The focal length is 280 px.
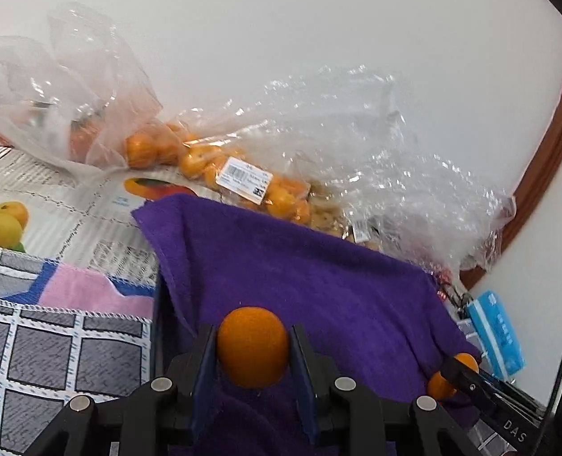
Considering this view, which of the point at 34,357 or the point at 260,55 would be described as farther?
the point at 260,55

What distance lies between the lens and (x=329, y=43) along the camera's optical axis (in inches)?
12.20

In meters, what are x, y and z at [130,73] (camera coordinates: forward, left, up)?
(0.180, 0.120, 0.136)

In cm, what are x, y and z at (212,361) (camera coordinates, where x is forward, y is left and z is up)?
(9.4, 2.6, -5.1)

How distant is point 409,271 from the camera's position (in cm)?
32.5

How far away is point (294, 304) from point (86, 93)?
227mm

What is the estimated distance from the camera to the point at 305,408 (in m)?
0.072

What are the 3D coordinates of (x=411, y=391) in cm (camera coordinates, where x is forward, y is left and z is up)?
(19.7, -12.4, -14.2)

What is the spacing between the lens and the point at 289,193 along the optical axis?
1.020ft

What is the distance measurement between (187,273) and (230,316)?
58mm

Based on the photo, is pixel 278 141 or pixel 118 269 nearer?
pixel 118 269

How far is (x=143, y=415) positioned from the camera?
5.2 cm

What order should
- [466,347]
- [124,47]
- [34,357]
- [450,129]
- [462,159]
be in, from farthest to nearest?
[462,159] > [450,129] > [466,347] > [124,47] > [34,357]

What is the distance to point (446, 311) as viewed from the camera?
0.288 meters

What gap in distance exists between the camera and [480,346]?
12.57 inches

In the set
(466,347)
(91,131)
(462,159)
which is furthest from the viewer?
(462,159)

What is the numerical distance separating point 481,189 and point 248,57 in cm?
32.4

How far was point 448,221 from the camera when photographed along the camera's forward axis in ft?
1.064

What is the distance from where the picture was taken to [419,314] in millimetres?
302

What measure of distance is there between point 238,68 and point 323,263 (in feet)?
0.867

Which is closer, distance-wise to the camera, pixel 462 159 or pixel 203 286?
pixel 203 286

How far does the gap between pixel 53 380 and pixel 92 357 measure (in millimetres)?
27

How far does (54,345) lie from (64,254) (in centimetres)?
7.0
